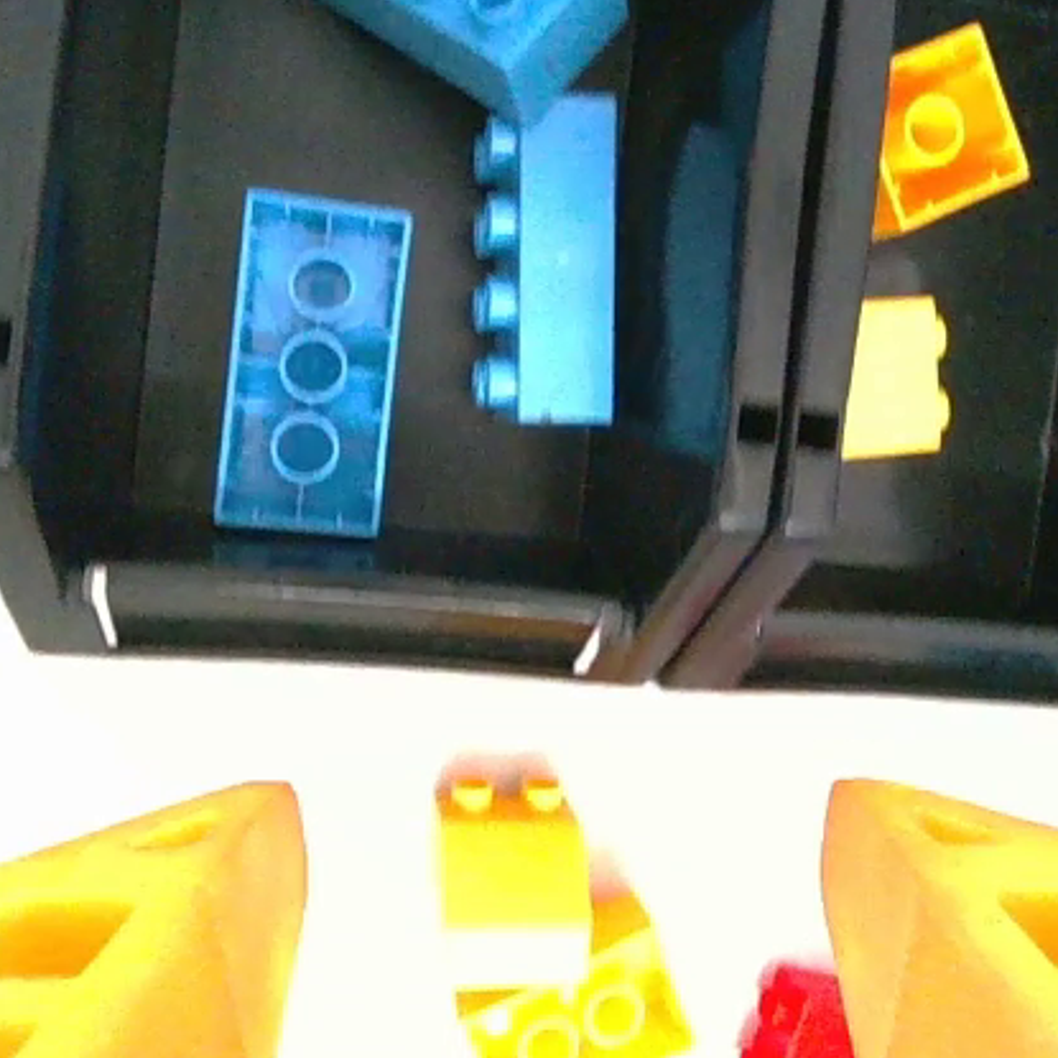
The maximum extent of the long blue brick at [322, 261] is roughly 65 mm.
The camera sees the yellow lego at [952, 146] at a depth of 203 mm.
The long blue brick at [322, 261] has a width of 32 mm.
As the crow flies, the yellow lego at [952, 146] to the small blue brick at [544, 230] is 86 mm.
